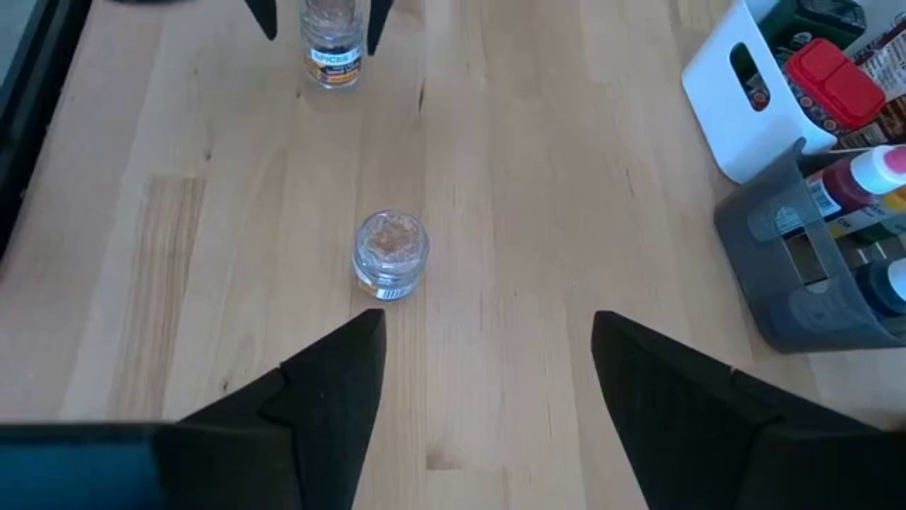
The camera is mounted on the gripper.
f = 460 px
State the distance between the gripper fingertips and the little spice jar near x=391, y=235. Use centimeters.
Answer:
Approximately 14.1 cm
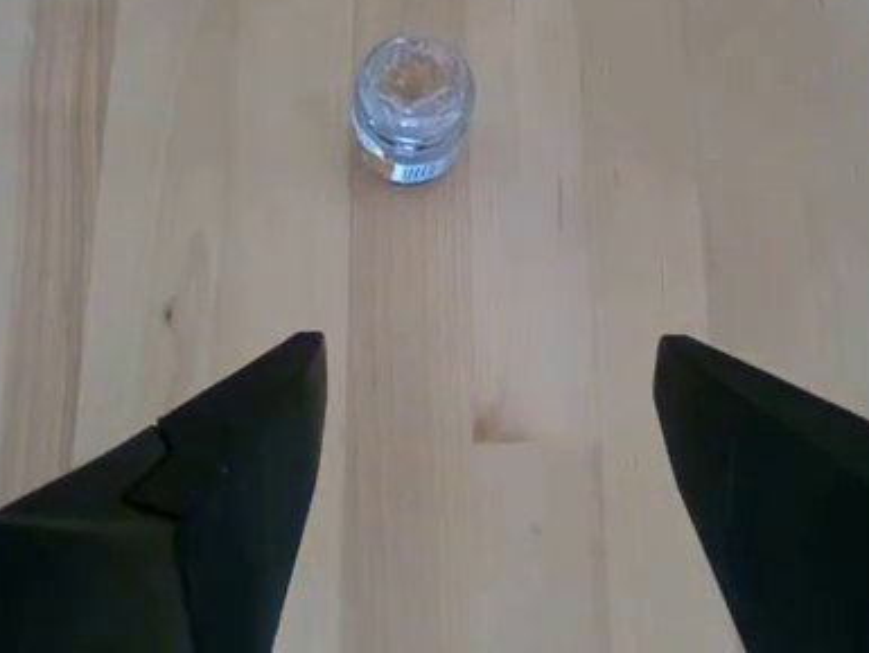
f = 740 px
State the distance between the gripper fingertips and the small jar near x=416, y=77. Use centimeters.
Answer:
Approximately 14.7 cm
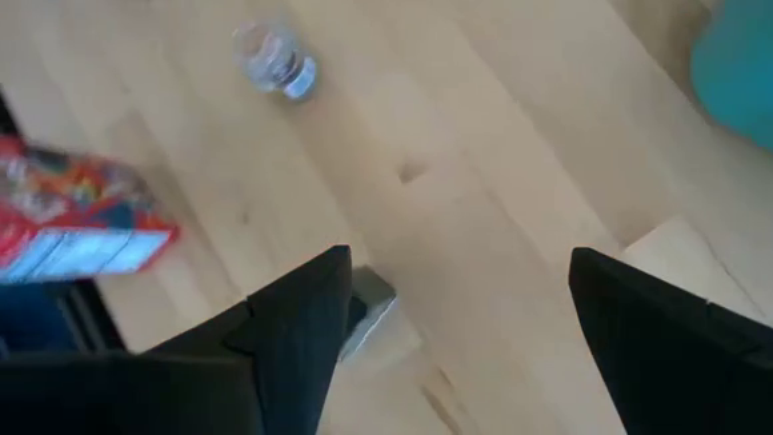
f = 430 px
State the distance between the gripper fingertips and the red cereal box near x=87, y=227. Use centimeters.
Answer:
Approximately 24.0 cm
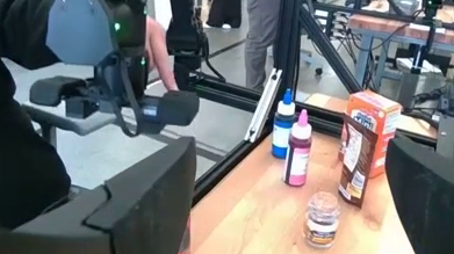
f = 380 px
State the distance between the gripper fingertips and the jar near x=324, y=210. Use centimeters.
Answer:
Approximately 36.4 cm
